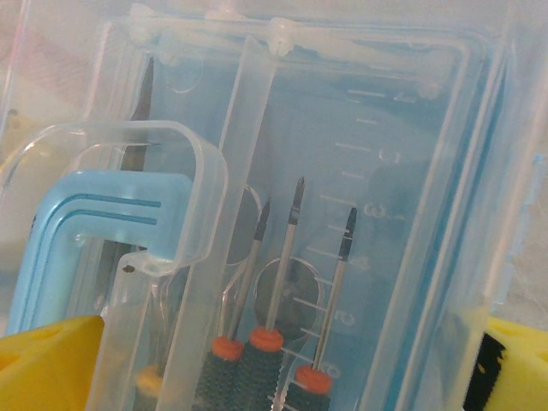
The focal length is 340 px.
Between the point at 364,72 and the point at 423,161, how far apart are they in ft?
0.193

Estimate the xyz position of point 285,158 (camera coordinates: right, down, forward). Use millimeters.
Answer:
(9, -28, 196)

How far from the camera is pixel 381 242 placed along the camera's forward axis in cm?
17.3

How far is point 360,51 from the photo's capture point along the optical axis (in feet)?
0.607

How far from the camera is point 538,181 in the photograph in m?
0.151

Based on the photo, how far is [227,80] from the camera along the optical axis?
21.5cm

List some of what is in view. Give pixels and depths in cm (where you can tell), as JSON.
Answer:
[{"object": "blue handle", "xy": [62, 229]}, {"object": "lid", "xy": [385, 154], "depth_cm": 17.6}]

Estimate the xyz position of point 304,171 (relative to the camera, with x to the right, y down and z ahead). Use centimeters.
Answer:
(1.9, -2.0, 19.1)

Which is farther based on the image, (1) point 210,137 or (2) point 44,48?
(2) point 44,48

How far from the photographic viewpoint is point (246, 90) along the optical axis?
20.8cm

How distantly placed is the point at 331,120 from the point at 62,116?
0.724 feet

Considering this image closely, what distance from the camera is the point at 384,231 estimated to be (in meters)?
0.173

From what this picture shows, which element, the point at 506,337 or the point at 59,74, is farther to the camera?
the point at 59,74

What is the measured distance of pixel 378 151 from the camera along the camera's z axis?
6.98 inches

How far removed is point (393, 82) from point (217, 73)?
0.361 ft

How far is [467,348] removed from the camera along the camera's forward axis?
8.6cm

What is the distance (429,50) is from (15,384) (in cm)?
20.4

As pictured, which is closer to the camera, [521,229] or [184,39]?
[521,229]
